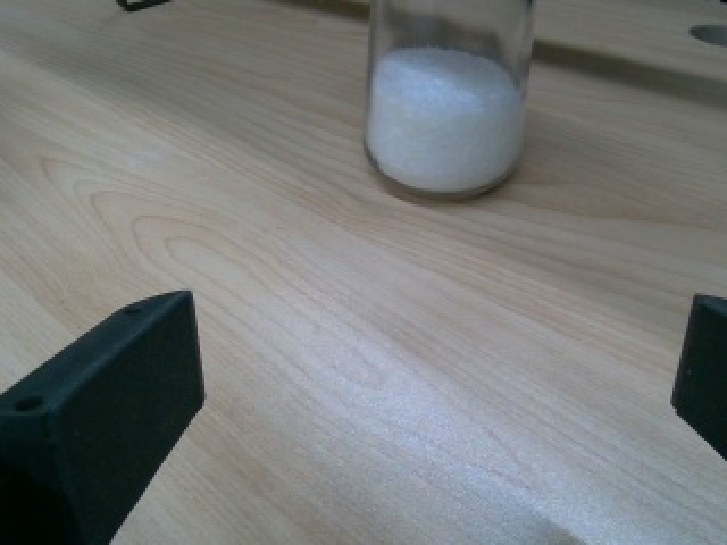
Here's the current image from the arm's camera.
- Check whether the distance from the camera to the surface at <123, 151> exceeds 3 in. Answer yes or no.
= yes
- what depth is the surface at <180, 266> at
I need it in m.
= 0.156
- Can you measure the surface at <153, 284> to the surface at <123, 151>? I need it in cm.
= 8.5
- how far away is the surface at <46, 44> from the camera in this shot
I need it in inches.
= 11.6
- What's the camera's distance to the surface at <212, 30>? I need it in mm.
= 307
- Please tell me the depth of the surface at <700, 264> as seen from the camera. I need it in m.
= 0.147
